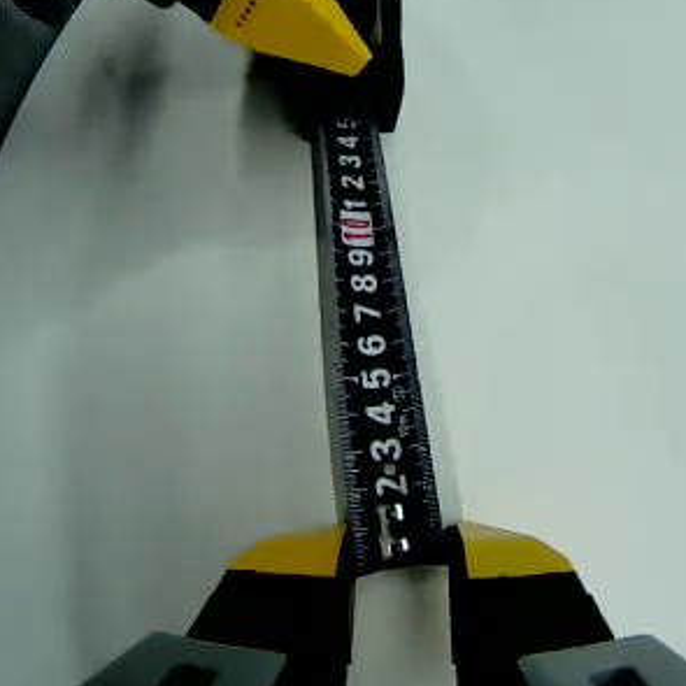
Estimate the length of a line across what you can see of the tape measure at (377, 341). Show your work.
Physical size ~ 2.4 cm
Opposite edges: (326, 349), (411, 336)
Size in the image = sqrt((411 - 326)**2 + (349 - 336)**2) = 86 px
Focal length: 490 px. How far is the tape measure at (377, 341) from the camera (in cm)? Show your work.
Distance = focal length * physical size / size in the image = 490 * 2.4 / 86 = 13.7 cm
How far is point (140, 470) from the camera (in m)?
0.134
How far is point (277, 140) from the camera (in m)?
0.189
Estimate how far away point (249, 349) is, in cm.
15.0
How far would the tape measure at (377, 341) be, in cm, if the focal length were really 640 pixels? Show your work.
Distance = focal length * physical size / size in the image = 640 * 2.4 / 86 = 17.9 cm
